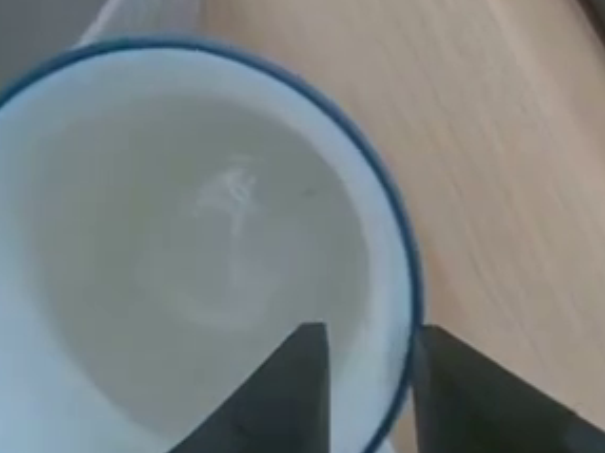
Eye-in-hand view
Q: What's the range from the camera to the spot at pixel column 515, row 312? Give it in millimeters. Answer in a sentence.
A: The depth is 213 millimetres.
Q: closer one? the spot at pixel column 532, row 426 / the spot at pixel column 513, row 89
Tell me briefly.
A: The spot at pixel column 532, row 426, it seems.
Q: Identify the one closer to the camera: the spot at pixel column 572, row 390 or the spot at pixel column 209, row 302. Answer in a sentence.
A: The spot at pixel column 209, row 302 is in front.
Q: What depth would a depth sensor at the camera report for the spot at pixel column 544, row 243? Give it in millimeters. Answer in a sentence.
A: I'd estimate 211 millimetres.
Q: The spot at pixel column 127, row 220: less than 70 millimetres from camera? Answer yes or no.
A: No
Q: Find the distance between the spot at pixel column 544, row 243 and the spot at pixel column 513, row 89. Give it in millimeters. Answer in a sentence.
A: I'd say 48 millimetres.
